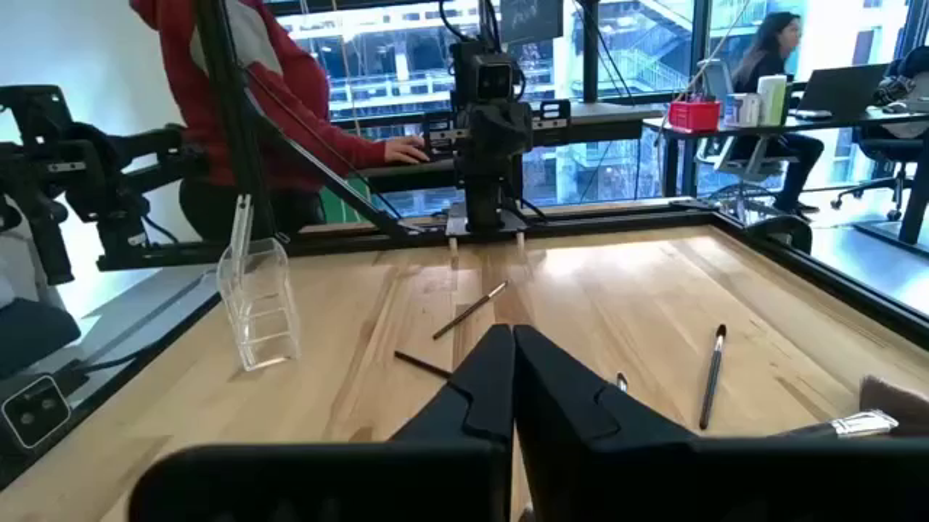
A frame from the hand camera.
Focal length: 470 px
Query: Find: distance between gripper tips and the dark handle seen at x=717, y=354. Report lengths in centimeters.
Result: 37.0 centimeters
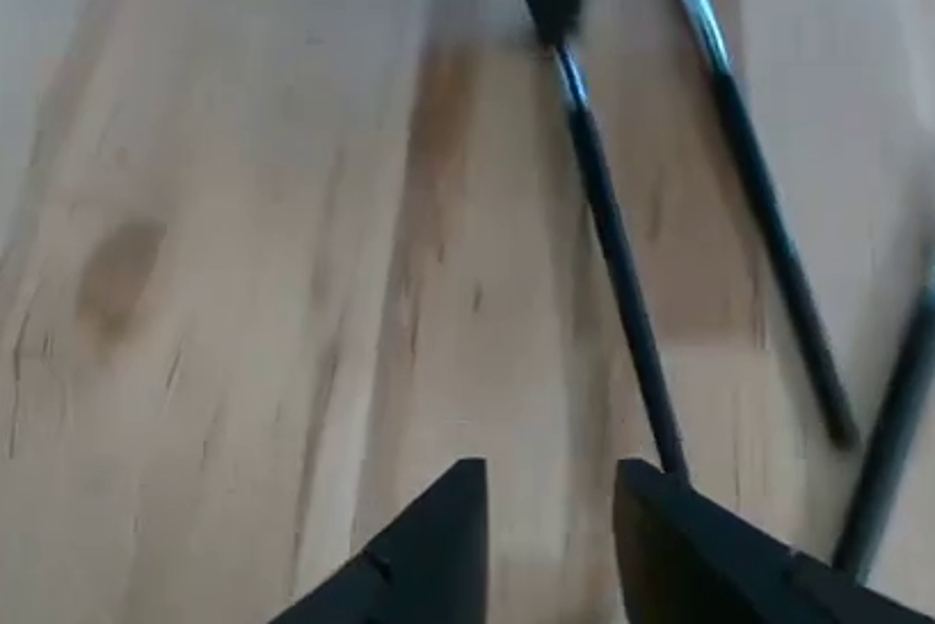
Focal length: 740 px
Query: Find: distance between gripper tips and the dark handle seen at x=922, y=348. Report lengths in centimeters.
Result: 10.2 centimeters
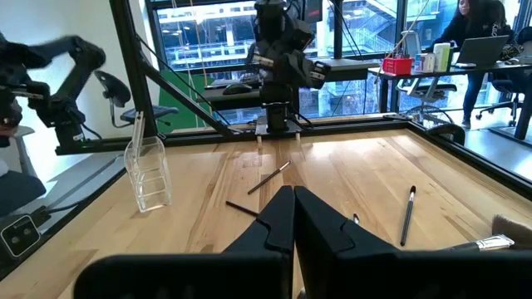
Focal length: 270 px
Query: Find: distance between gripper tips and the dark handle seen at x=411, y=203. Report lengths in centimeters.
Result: 37.0 centimeters
